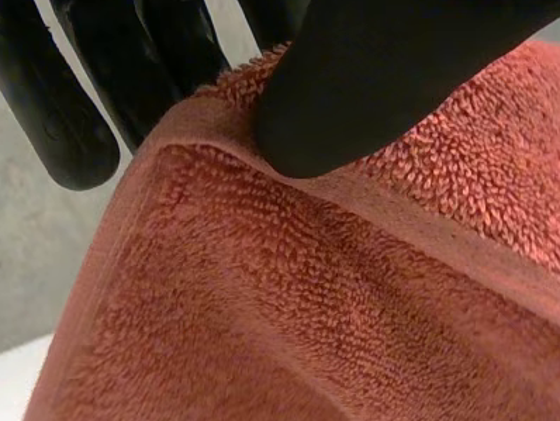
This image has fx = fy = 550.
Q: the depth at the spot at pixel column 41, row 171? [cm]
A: 62.5 centimetres
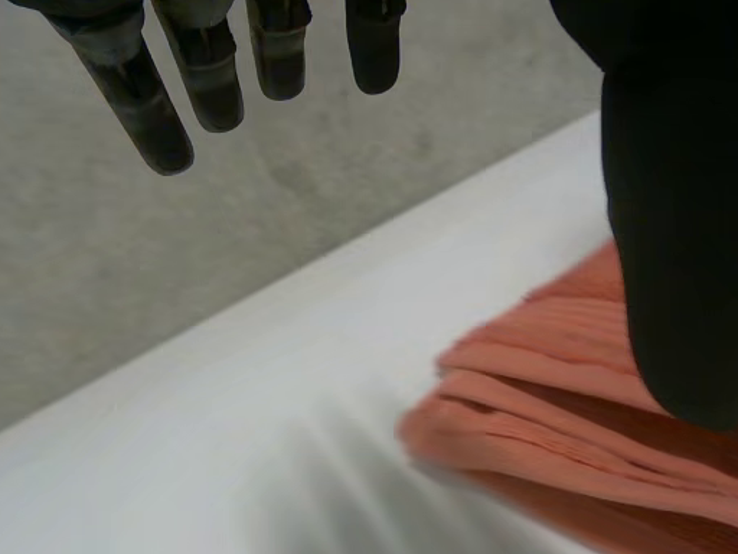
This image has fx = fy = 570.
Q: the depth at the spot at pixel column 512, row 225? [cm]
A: 63.1 centimetres
